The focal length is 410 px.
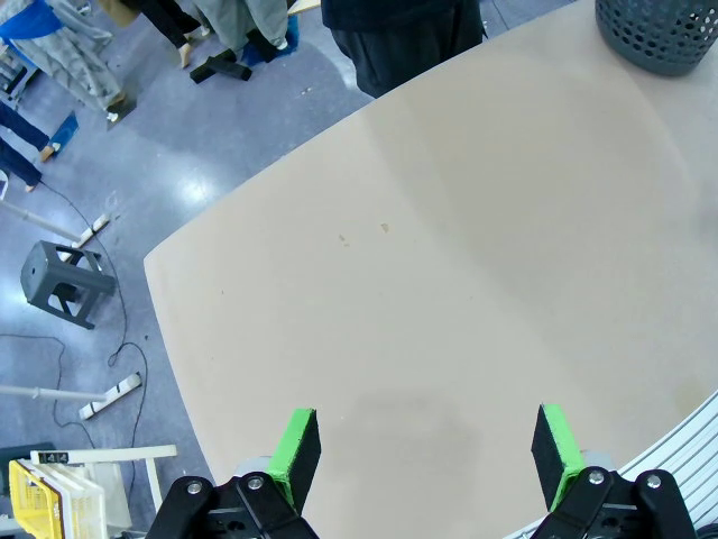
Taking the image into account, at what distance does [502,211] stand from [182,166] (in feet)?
5.97

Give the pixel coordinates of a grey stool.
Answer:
(66, 284)

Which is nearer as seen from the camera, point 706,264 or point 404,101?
point 706,264

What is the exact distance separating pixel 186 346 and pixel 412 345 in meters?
0.33

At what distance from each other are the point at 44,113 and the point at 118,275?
239.2 centimetres

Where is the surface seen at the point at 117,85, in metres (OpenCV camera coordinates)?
(-1.551, -1.220, 2.089)

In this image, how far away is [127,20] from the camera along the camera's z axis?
1.75m

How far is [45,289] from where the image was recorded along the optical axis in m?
1.48

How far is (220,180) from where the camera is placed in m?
1.76

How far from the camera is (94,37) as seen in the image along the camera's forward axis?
8.084 ft

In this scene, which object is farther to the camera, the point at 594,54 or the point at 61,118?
the point at 61,118

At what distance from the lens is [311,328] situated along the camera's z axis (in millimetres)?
506

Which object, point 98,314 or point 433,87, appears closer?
point 433,87

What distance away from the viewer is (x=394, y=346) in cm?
46.9

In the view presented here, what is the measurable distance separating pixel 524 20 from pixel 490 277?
1.77 metres

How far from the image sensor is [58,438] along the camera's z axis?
171.9 centimetres

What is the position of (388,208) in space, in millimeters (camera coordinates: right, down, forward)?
(39, -86, 514)

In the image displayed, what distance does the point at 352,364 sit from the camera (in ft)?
1.57
